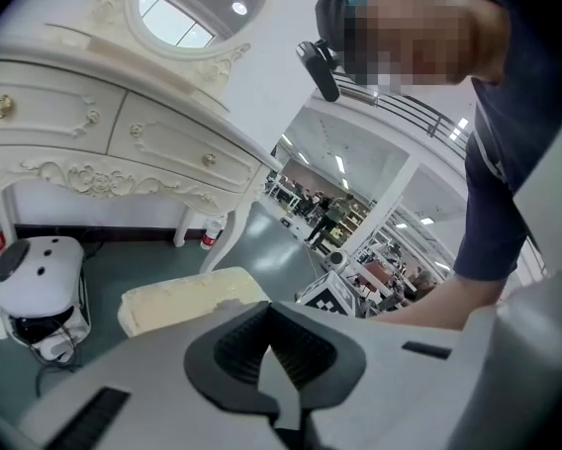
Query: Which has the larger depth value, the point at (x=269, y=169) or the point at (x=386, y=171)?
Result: point at (x=386, y=171)
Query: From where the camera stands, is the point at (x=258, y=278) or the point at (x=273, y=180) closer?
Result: point at (x=258, y=278)
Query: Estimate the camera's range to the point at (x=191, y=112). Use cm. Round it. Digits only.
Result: 22
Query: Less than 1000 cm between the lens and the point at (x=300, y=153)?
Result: Yes.
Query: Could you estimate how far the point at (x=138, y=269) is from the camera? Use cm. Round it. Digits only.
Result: 54
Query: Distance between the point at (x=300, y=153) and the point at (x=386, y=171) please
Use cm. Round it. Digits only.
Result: 318
